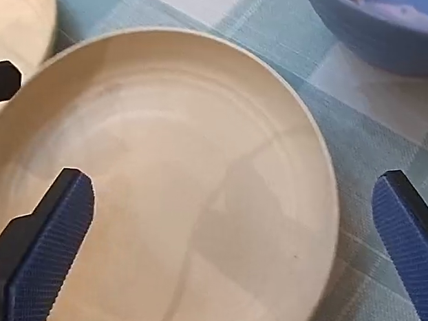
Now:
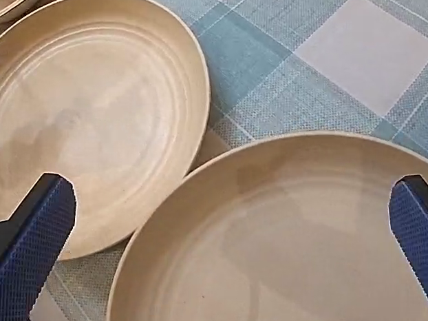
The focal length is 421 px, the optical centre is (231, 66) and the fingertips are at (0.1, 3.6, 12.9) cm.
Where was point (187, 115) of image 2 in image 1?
[38, 46]
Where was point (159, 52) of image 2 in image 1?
[27, 2]
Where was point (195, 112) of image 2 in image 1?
[43, 41]
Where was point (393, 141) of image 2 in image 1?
[204, 33]
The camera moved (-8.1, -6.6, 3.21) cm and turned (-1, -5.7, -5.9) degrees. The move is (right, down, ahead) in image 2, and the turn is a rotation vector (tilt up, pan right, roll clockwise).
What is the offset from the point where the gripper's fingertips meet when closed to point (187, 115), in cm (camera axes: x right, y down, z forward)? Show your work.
Same point in image 1: (38, 46)
Lens distortion: too large to triangulate
Estimated depth ~ 28.0 cm
Right of the camera = (x - centre x) * depth / focal length = (187 - 231) * 28.0 / 421 = -2.9 cm
Down from the camera = (y - centre y) * depth / focal length = (115 - 66) * 28.0 / 421 = 3.3 cm
Offset = (right, down, depth) - fingertips = (-2.9, 3.3, 28.0) - (0.1, 3.6, 12.9) = (-3.0, -0.3, 15.1) cm
Between the fingers? no
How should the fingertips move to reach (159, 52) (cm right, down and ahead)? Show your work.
Same point in image 1: (27, 2)
Lens distortion: too large to triangulate
Estimated depth ~ 31.6 cm
Right of the camera = (x - centre x) * depth / focal length = (159 - 231) * 31.6 / 421 = -5.4 cm
Down from the camera = (y - centre y) * depth / focal length = (52 - 66) * 31.6 / 421 = -1.1 cm
Offset = (right, down, depth) - fingertips = (-5.4, -1.1, 31.6) - (0.1, 3.6, 12.9) = (-5.5, -4.7, 18.7) cm
Between the fingers? no
